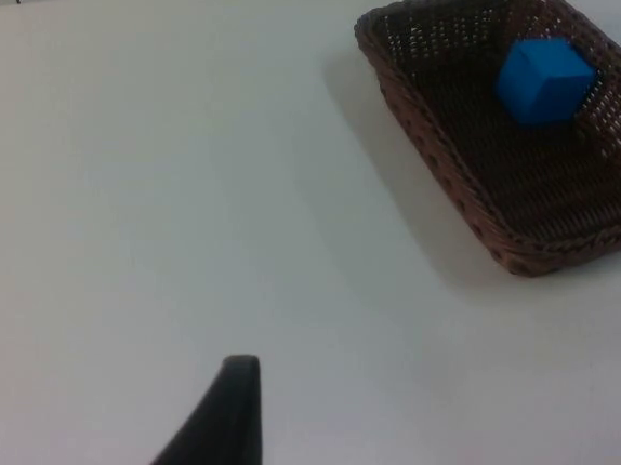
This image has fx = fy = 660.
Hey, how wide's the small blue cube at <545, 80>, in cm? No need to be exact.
about 7 cm
